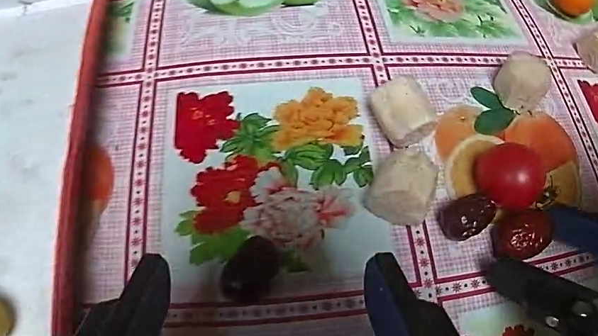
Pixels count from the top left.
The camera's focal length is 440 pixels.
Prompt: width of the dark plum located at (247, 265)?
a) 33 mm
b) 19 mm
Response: b)

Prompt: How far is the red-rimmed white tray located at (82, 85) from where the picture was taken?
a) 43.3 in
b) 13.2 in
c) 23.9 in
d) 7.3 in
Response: d)

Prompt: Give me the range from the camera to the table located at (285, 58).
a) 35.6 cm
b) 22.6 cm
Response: b)

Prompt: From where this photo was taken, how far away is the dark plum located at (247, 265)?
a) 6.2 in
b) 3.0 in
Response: a)

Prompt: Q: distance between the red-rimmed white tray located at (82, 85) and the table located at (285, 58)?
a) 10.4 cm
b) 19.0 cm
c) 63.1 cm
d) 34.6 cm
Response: a)

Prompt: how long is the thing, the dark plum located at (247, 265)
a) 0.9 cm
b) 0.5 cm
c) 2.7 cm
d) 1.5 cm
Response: c)

